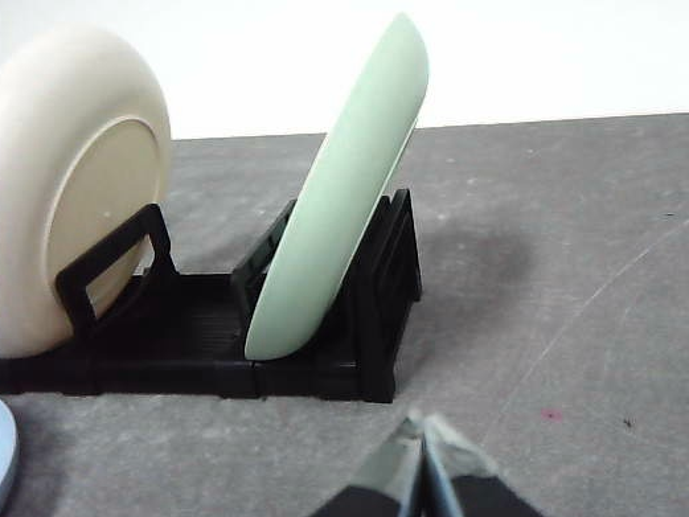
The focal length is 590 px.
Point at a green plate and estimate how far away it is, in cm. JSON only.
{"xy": [343, 185], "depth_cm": 24.2}
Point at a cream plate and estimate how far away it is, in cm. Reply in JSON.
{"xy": [72, 200], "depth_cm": 30.8}
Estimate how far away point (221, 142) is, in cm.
77.9
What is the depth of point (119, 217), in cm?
36.7
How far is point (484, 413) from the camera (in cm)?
31.0
